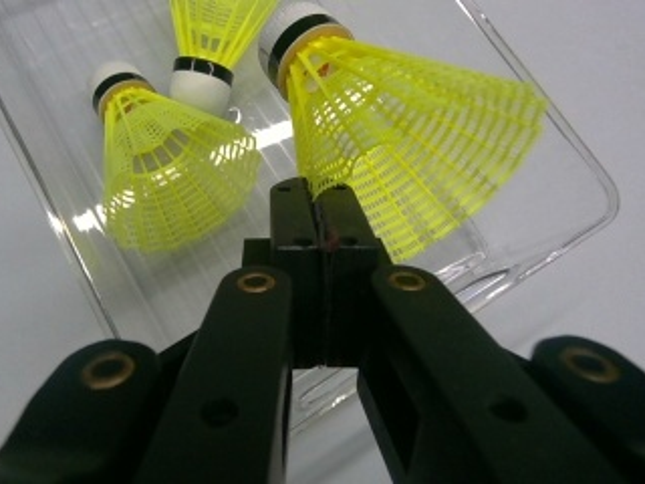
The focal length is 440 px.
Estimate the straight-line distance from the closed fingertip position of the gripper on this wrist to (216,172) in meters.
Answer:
0.090

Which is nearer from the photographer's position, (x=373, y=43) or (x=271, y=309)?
(x=271, y=309)

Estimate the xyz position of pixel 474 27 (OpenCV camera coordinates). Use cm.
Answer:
(8.5, -12.1, 25.3)

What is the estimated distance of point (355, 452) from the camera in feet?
0.613

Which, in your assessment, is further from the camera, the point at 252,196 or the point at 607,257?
the point at 607,257

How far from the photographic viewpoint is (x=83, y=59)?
206 millimetres

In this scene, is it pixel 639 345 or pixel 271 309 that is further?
pixel 639 345

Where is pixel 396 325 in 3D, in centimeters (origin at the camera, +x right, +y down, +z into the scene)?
(1.1, 1.3, 6.9)

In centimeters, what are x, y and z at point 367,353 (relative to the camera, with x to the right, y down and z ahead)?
(0.8, 2.1, 8.4)

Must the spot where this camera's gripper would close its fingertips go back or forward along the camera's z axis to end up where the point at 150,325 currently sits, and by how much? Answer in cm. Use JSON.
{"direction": "forward", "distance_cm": 7.5}

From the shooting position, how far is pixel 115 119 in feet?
0.538

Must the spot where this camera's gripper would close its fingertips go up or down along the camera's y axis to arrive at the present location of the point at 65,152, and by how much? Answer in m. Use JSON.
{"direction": "up", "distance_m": 0.037}

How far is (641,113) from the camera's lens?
0.259 meters

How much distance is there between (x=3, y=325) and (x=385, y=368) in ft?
0.570

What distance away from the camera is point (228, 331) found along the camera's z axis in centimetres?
6.5

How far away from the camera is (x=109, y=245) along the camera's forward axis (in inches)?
7.38

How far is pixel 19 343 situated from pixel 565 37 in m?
0.323

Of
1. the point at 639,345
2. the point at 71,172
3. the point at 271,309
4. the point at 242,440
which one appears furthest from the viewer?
the point at 639,345

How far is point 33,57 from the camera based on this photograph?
0.660 feet

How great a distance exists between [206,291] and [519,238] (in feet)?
0.507

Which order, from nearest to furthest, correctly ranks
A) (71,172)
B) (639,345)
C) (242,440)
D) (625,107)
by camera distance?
(242,440), (71,172), (639,345), (625,107)

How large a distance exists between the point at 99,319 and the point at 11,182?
0.076 metres

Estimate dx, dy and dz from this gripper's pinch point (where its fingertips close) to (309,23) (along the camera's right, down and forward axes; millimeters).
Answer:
(1, -51, 4)

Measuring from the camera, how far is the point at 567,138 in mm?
246

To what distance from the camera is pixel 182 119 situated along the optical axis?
0.509ft

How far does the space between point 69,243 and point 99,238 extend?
0.013 m

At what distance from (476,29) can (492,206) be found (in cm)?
10.5
